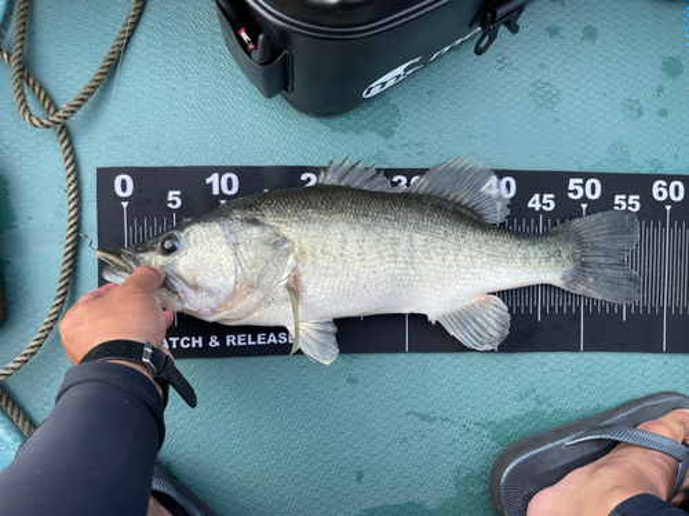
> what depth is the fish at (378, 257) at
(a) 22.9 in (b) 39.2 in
(a)
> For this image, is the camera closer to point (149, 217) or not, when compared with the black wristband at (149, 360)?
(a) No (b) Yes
(a)
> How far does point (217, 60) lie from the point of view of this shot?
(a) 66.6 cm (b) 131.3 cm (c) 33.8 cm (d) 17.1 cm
(a)
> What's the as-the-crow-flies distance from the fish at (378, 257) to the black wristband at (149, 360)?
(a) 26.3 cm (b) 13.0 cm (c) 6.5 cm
(a)
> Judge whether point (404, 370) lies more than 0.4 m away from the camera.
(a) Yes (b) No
(a)
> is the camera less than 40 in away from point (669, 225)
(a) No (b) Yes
(b)
